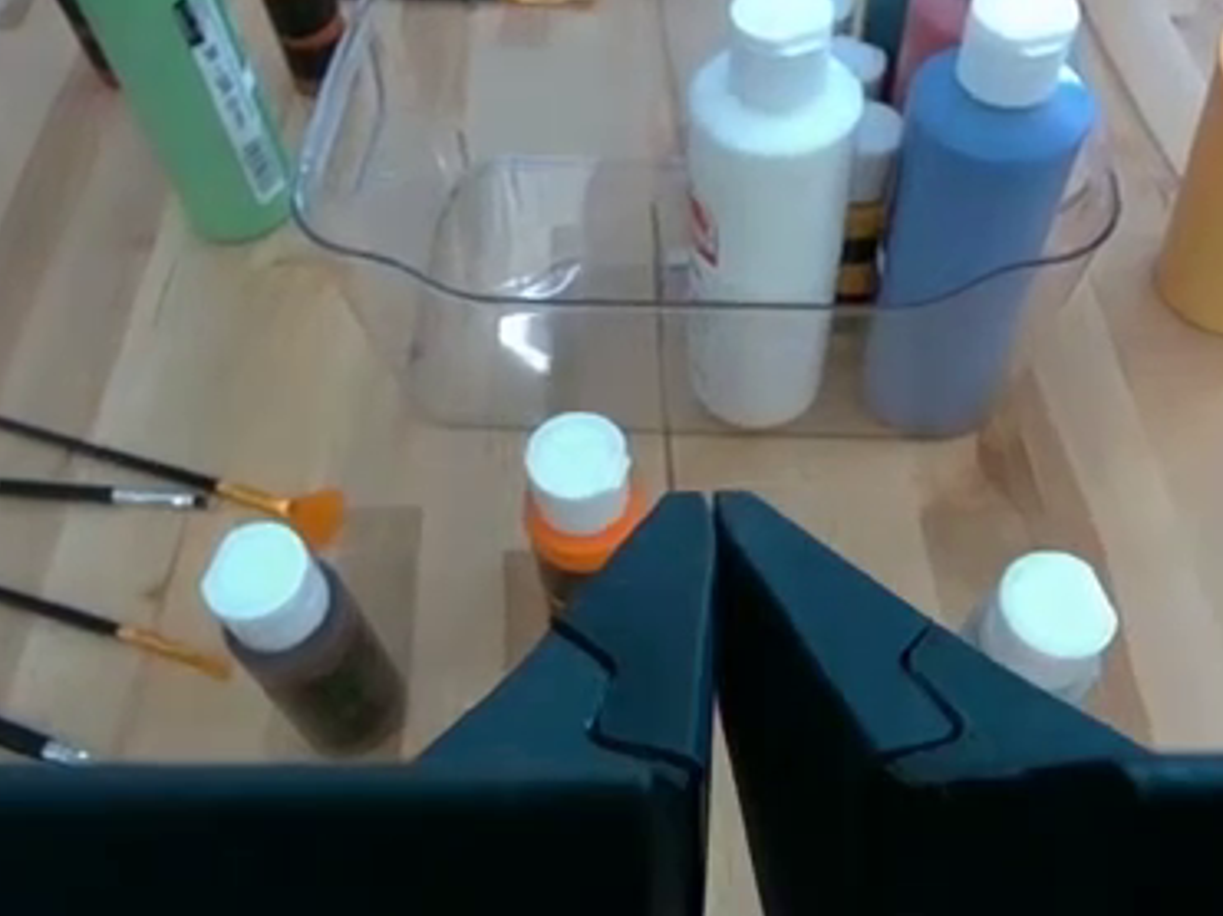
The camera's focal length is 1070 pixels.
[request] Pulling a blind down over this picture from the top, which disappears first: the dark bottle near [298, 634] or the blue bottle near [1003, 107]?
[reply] the blue bottle
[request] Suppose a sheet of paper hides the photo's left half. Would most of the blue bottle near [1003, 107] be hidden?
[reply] no
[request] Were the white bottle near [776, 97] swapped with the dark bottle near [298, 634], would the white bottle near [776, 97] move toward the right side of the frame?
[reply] no
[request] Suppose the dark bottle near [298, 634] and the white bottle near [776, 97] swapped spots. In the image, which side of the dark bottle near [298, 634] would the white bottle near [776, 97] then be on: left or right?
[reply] left
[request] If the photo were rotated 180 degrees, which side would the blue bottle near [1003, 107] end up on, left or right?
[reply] left
